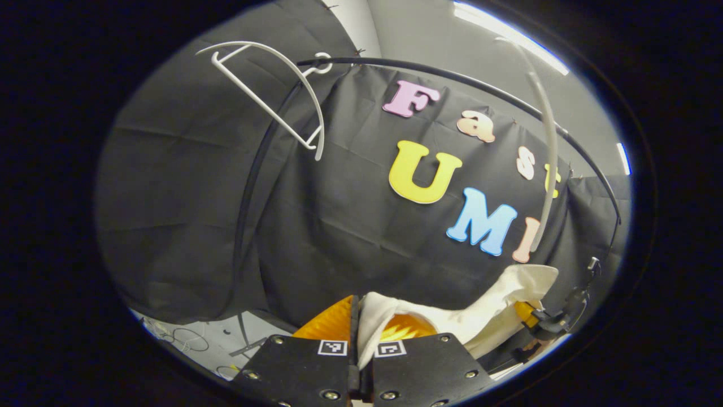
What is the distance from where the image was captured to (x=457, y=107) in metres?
0.821

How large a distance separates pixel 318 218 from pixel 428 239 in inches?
20.66

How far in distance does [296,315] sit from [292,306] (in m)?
0.085

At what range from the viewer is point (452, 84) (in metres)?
0.864

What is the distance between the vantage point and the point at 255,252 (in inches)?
32.74

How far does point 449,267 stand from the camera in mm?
771

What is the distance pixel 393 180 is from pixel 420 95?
659 mm

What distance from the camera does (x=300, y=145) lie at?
82.5cm

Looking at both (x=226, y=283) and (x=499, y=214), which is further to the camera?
(x=499, y=214)

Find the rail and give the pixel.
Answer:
(452, 76)

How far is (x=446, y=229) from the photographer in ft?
2.594

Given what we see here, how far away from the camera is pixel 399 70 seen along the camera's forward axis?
877 mm

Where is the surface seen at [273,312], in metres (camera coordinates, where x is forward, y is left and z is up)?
(0.916, 0.608, -0.836)

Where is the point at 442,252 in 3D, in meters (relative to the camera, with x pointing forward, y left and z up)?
(0.779, -0.388, -0.257)

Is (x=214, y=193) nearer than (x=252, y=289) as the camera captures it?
Yes

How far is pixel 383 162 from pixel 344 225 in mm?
375

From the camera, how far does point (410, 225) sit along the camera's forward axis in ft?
2.615

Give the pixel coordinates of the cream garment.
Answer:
(496, 308)

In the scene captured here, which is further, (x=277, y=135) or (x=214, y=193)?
(x=277, y=135)
